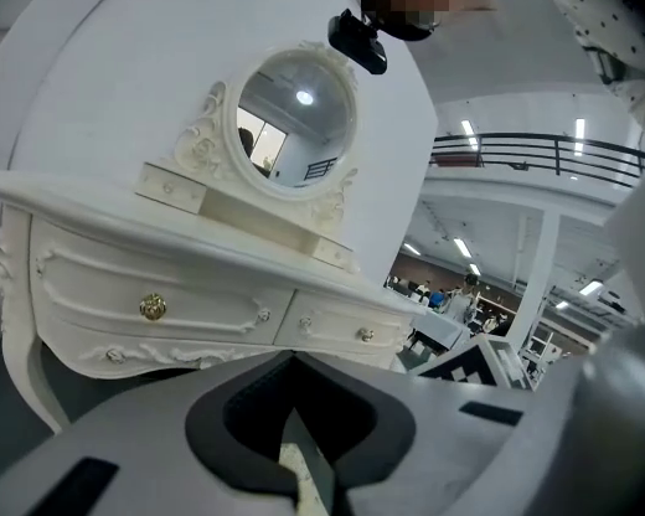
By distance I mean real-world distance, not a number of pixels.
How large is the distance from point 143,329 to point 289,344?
0.242 metres

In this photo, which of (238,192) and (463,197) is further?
(463,197)

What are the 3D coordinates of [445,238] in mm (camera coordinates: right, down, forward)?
(3457, -534, 4901)

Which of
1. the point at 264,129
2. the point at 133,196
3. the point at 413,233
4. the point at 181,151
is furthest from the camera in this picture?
the point at 413,233

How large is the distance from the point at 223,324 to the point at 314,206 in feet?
1.847

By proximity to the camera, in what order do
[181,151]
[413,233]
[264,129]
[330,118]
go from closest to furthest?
[181,151]
[264,129]
[330,118]
[413,233]

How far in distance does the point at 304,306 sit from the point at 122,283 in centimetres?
26.8

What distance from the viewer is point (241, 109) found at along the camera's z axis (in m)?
0.482

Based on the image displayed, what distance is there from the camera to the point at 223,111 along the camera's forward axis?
43.2cm

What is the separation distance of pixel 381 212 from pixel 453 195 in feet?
8.977

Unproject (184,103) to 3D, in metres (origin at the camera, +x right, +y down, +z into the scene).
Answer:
(-0.396, -0.476, 0.377)

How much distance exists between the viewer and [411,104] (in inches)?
36.37

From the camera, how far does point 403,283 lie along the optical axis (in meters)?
6.508

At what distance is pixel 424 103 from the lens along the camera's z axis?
1.023 metres

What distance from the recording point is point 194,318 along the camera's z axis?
0.210 metres

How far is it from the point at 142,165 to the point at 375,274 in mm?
1120

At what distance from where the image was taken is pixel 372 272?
41.92 inches

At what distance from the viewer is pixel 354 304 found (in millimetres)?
376

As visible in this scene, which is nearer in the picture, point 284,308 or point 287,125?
point 284,308

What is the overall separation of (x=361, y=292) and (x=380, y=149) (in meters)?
0.787

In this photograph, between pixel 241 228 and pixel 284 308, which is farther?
pixel 241 228

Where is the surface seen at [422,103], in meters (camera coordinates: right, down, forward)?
(0.699, -1.018, 1.003)

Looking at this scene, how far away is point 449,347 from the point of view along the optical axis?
170.2 centimetres
